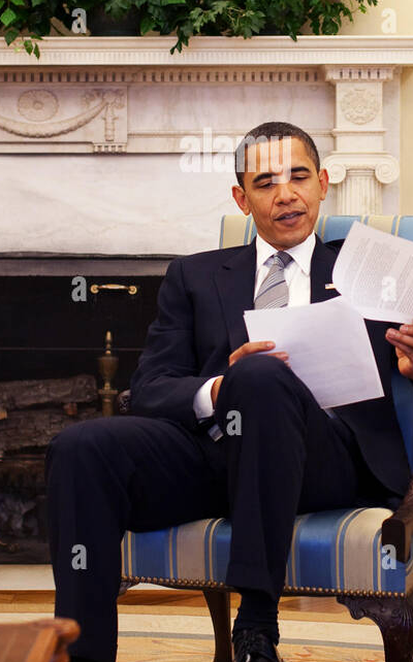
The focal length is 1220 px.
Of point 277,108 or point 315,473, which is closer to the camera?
point 315,473

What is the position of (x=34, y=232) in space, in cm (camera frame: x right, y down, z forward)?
(-60, -34, 424)

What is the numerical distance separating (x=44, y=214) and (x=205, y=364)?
1624 millimetres

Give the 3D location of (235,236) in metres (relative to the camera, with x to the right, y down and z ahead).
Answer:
(0.07, -0.24, 3.08)

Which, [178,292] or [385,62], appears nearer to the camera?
[178,292]

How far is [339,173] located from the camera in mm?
4129

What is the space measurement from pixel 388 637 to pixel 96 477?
2.12 feet

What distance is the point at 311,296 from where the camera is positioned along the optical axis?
2.82 meters

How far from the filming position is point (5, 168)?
13.8 feet

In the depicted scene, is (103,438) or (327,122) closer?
(103,438)

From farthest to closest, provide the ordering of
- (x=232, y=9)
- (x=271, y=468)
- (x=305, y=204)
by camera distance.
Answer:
(x=232, y=9), (x=305, y=204), (x=271, y=468)

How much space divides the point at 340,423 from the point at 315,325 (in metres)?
0.32

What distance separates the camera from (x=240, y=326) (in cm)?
278

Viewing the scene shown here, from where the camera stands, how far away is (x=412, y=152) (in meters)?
4.35

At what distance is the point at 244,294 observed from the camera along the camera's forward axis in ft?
9.29

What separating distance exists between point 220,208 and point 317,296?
1.44 metres

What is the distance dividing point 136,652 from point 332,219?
1243 mm

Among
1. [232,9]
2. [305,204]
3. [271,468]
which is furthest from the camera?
[232,9]

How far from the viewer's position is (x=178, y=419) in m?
2.64

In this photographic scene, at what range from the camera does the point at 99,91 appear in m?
4.15

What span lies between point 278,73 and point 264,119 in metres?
0.16

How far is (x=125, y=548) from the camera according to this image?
8.35ft

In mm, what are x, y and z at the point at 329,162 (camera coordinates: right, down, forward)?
(420, -573, 4122)
